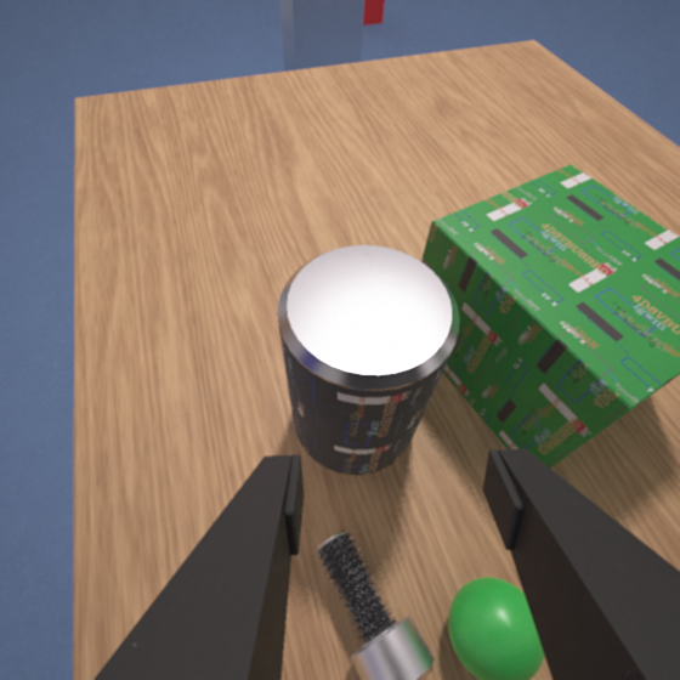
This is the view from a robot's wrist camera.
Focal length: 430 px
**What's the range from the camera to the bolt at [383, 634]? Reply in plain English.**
Looking through the camera, the bolt at [383, 634] is about 179 millimetres away.

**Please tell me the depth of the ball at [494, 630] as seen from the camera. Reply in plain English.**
The ball at [494, 630] appears at a camera distance of 170 millimetres.

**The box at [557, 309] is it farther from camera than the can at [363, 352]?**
Yes

